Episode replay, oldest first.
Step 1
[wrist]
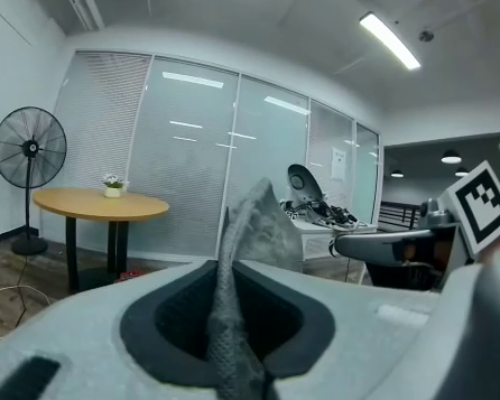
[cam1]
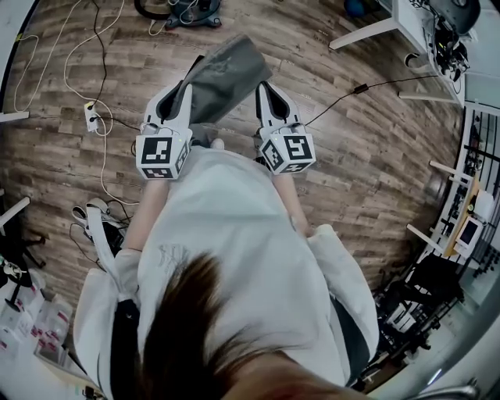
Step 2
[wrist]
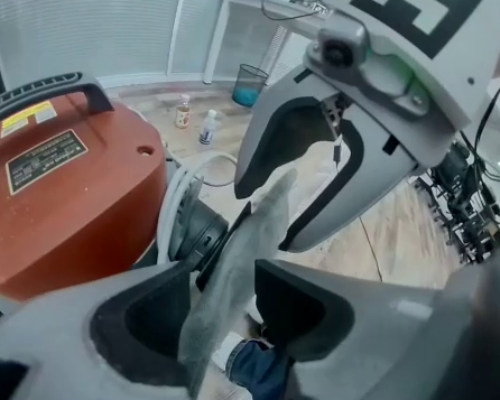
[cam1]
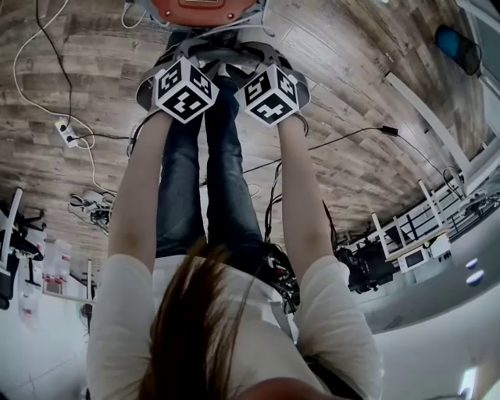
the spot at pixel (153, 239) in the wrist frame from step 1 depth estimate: 1.69 metres
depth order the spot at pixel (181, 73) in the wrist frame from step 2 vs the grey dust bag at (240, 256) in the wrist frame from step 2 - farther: The spot at pixel (181, 73) in the wrist frame from step 2
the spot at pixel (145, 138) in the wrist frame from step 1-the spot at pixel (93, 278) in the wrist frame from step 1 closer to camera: The spot at pixel (93, 278) in the wrist frame from step 1
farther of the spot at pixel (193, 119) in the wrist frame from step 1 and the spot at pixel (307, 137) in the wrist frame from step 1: The spot at pixel (307, 137) in the wrist frame from step 1
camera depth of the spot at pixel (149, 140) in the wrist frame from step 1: 1.52 metres
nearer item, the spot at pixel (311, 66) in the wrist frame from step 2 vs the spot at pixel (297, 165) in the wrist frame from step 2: The spot at pixel (311, 66) in the wrist frame from step 2
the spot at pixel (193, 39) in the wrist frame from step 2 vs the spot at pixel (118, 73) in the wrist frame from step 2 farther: The spot at pixel (193, 39) in the wrist frame from step 2
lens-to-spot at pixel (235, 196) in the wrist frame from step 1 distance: 1.99 metres
